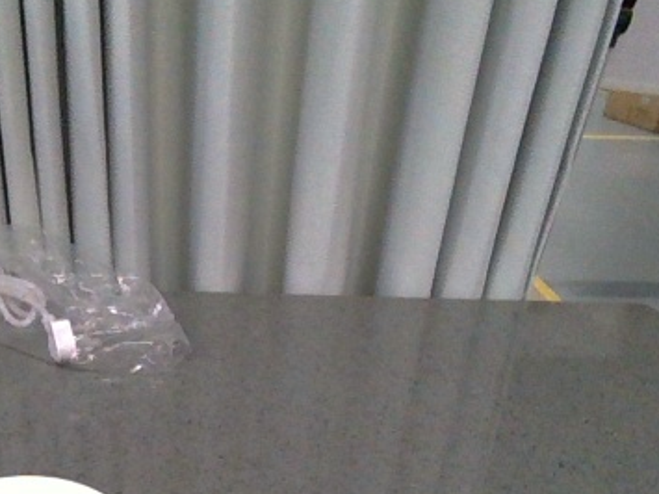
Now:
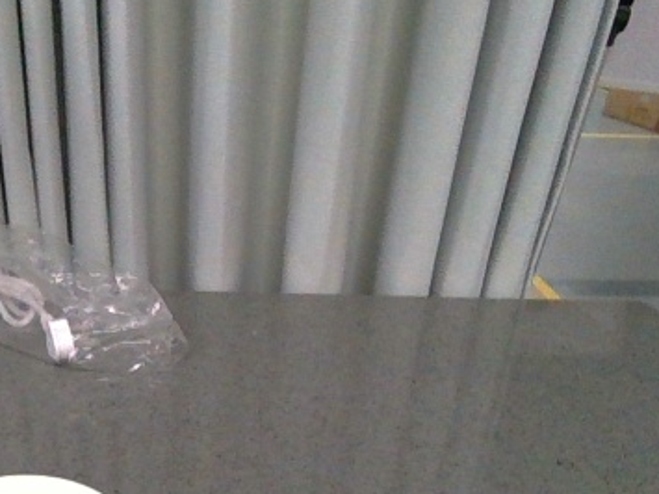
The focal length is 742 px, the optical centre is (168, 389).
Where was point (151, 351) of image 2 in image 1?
[153, 352]
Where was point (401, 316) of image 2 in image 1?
[403, 318]
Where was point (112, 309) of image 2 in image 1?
[114, 309]
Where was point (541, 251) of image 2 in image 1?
[542, 253]
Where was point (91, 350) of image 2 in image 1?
[93, 350]
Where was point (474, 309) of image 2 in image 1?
[475, 310]
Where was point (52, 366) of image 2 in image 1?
[54, 367]
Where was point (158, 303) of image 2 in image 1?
[160, 304]
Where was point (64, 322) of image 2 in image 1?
[65, 322]
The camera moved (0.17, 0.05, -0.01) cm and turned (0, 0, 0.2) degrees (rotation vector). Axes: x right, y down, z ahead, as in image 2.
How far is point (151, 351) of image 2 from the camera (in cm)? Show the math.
Same point in image 1: (153, 352)
Lens distortion: small
With the camera's turn undone = (153, 352) rotated by (0, 0, -0.2) degrees = (153, 352)
Shift in x = 153 - 151 = 2 px, too small to triangulate
Estimated depth ≈ 60.2 cm
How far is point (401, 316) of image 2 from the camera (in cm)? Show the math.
Same point in image 1: (403, 318)
Lens distortion: small
With the camera's turn undone = (403, 318) rotated by (0, 0, -0.2) degrees = (403, 317)
Shift in x = 403 - 401 = 2 px, too small to triangulate
Estimated depth ≈ 68.3 cm
